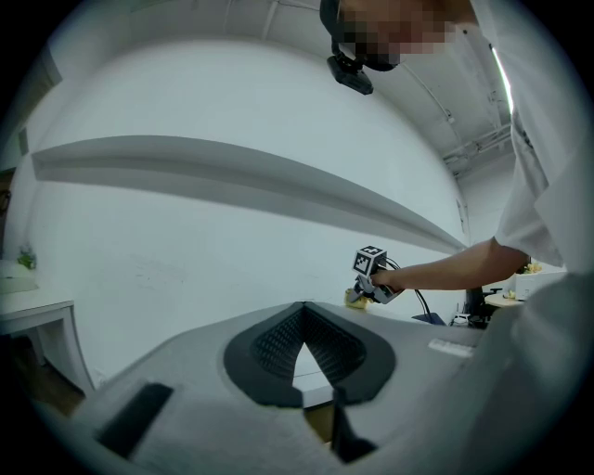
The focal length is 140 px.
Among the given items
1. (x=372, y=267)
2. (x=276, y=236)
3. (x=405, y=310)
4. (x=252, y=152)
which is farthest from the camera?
(x=405, y=310)

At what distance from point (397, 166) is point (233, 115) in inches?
38.54

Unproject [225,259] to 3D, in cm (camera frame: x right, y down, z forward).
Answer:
(-27.2, 8.7, 48.1)

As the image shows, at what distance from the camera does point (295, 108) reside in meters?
0.524

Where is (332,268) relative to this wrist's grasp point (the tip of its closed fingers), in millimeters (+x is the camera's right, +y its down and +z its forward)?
(147, 96, 510)

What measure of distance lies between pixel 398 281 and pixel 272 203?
52.4 centimetres

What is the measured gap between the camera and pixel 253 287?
0.495 meters

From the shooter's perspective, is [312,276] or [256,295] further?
[312,276]

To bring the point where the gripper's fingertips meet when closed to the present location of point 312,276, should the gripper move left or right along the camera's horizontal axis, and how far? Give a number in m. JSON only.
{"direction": "right", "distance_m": 0.050}

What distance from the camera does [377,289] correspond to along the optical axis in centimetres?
35.4

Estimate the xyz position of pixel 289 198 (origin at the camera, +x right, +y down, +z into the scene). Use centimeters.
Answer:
(-4.2, -16.3, 60.8)

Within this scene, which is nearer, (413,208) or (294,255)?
(294,255)

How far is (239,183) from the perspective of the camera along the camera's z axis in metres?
0.544

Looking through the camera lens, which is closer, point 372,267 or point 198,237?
point 372,267

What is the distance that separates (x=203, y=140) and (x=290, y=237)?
0.485 meters

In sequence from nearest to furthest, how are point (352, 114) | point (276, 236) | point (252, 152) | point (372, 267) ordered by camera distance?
point (372, 267) → point (252, 152) → point (276, 236) → point (352, 114)

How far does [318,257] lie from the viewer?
607mm

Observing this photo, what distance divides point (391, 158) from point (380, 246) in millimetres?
586

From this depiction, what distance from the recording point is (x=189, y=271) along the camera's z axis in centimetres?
42.9

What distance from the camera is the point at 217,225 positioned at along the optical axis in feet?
1.612

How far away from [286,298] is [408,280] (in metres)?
0.423

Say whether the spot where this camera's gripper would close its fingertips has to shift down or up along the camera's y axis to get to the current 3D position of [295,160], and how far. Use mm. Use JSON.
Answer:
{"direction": "up", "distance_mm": 325}

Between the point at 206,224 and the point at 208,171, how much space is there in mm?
233

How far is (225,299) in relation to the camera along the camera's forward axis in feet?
1.487

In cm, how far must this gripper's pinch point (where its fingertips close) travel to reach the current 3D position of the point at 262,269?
44.1

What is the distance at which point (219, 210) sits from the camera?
50.2 cm

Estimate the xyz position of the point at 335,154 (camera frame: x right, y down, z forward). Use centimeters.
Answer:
(15.9, -35.3, 55.0)
